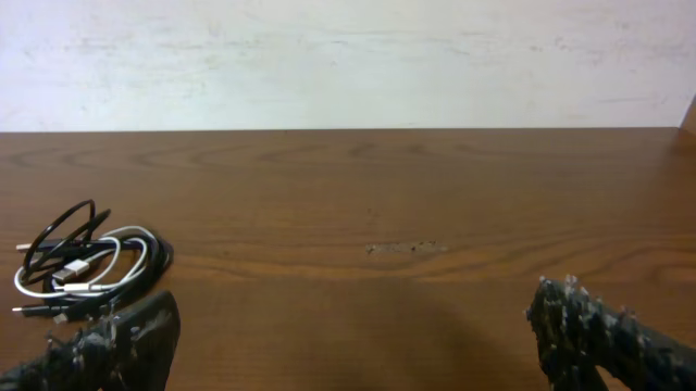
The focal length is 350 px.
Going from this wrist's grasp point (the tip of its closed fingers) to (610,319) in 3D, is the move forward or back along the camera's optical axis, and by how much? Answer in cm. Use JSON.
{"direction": "back", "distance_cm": 2.5}

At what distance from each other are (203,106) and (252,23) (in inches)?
6.57

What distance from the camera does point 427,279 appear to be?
0.319m

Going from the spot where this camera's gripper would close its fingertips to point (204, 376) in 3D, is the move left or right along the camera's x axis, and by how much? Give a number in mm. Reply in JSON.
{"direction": "left", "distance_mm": 97}

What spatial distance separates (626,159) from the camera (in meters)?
0.516

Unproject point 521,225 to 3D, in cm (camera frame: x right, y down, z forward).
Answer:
(19.4, 3.5, 38.5)

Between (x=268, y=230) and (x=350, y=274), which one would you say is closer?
(x=350, y=274)

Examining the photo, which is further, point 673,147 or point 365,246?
point 673,147

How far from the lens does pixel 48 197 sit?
428mm

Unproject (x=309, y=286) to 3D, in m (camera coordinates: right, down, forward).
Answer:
(-0.031, 0.082, 0.313)

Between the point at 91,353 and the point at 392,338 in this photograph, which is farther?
the point at 392,338

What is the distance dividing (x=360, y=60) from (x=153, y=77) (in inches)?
13.50

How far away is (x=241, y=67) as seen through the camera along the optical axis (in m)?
0.567

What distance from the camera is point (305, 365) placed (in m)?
0.252

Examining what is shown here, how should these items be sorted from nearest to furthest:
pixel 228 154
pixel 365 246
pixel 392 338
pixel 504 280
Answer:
pixel 392 338 → pixel 504 280 → pixel 365 246 → pixel 228 154

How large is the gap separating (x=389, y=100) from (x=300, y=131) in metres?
0.158

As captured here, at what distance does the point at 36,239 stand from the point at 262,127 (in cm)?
35.5

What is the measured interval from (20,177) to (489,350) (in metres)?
0.594

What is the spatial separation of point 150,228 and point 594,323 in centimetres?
40.2

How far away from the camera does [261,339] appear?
0.268 meters

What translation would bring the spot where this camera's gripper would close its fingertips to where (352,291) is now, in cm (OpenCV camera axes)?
(0.7, 5.1, 21.4)

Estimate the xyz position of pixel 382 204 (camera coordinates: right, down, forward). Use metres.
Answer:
(0.044, 0.013, 0.418)

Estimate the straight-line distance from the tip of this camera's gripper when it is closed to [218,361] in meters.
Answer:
0.203

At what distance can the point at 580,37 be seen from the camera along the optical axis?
52.9 cm

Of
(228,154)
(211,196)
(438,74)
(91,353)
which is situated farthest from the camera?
(438,74)

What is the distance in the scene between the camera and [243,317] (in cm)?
28.5

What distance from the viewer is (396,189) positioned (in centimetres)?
44.6
